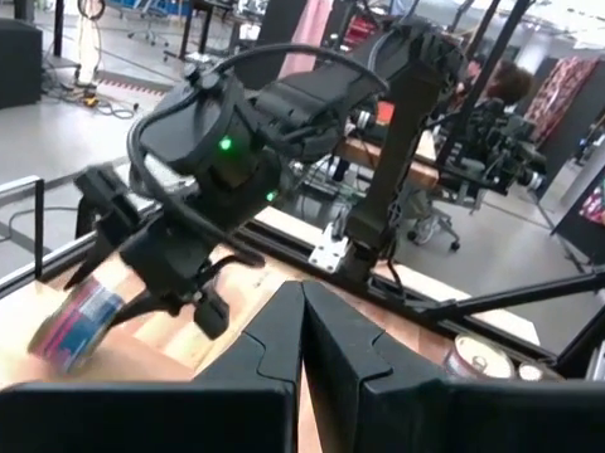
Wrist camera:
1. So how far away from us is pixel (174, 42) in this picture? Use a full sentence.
In this image, the depth of pixel (174, 42) is roughly 517 centimetres.
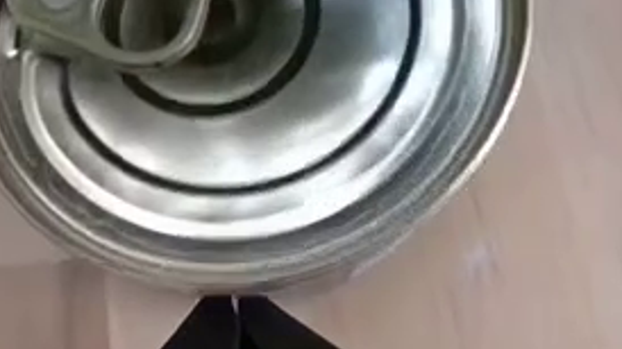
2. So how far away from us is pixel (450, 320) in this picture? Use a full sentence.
In this image, the depth of pixel (450, 320) is roughly 14 centimetres.
